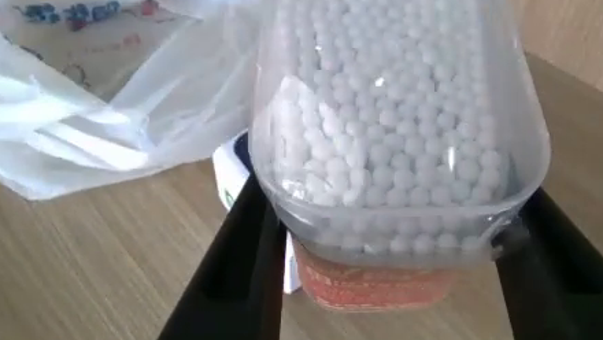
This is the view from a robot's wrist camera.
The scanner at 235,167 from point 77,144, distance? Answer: 9.5 cm
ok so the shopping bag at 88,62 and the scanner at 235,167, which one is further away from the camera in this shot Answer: The shopping bag
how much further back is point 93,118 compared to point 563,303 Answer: 19.6 cm
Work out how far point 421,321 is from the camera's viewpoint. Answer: 26.8 cm
